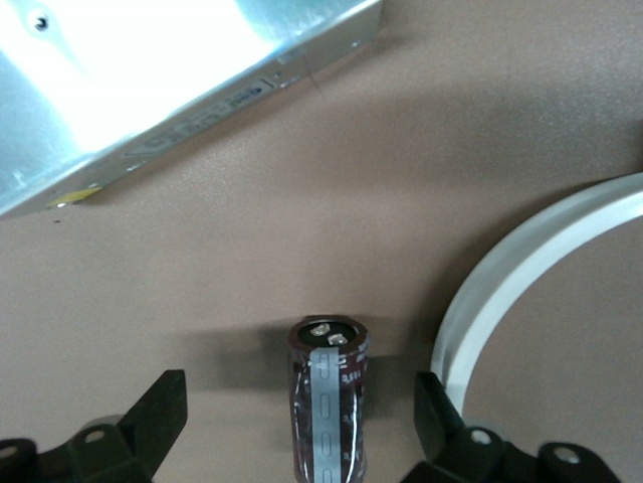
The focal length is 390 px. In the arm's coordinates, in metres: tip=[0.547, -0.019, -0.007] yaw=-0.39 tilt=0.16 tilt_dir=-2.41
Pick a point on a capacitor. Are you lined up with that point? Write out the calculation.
Capacitor: at (330, 401)
Where the gripper would land: (300, 393)
Offset right in the picture: about 0.014 m
Offset up in the picture: about 0.016 m (measured in the arm's xy plane; from this camera angle, the point appears below the landing spot)
Picture right, in the arm's axes = (cos(yaw), sin(yaw)) = (cos(-0.39), sin(-0.39)) = (0.925, -0.380)
Picture up, in the arm's axes = (-sin(yaw), cos(yaw)) = (0.380, 0.925)
Move = offset right * picture right + offset up * picture up = 0.014 * (0.925, -0.380) + 0.016 * (0.380, 0.925) = (0.019, 0.009) m
Target = tip + move = (0.547, -0.019) + (0.019, 0.009) = (0.566, -0.010) m
Length of the move = sqrt(0.019^2 + 0.009^2) = 0.021 m
Lined up (within 0.02 m)? 0.021 >= 0.02, so no
